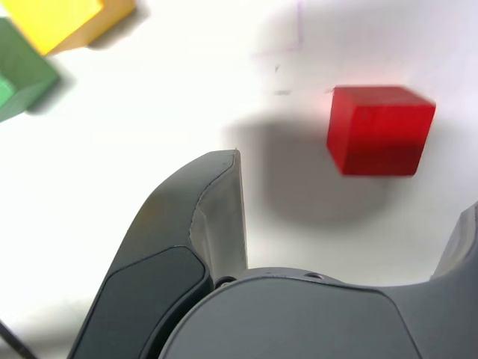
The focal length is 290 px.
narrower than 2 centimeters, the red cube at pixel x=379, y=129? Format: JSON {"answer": false}
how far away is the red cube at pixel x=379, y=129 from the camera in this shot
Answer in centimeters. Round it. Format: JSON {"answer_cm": 15}
